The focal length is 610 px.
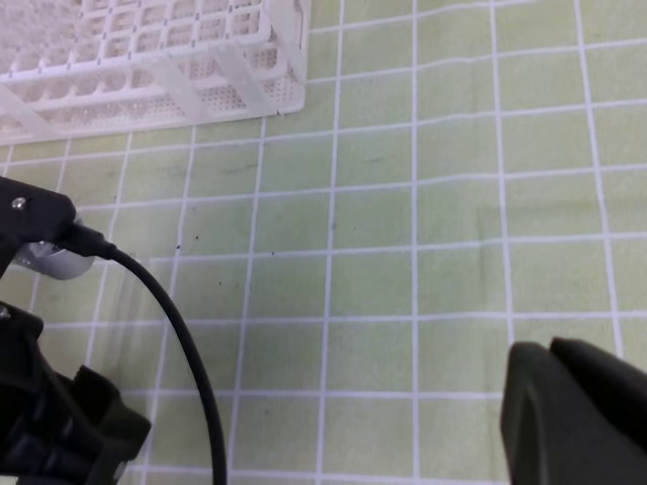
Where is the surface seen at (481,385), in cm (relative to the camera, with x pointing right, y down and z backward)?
(8.2, 6.1, -30.1)

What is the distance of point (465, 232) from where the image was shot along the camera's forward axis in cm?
33.1

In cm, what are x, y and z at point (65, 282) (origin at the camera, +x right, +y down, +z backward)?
(-15.5, 1.4, -38.6)

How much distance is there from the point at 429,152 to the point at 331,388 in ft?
0.48

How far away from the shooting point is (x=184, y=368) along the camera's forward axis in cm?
34.5

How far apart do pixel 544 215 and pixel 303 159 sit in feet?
0.47

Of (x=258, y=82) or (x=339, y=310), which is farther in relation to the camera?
(x=258, y=82)

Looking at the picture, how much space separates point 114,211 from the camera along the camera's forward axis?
15.65 inches

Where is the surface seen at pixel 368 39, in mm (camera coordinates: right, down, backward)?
(36, -140, -395)

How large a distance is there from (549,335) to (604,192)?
0.269 feet

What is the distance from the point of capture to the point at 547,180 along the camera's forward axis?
0.33 meters

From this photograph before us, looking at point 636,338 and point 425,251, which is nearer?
point 636,338

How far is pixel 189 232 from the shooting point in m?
0.38

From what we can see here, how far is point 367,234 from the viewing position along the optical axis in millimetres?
346

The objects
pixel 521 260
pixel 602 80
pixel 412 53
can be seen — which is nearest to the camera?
pixel 521 260

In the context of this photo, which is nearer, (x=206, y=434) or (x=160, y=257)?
(x=206, y=434)

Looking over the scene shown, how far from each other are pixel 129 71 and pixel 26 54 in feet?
0.22

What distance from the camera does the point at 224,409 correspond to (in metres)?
0.33

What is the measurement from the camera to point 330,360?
32.5cm

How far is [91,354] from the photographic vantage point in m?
0.36

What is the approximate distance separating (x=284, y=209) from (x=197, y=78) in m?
0.09

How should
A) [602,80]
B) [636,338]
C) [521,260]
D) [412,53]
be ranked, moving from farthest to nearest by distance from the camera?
[412,53] > [602,80] > [521,260] > [636,338]

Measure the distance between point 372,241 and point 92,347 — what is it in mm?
176
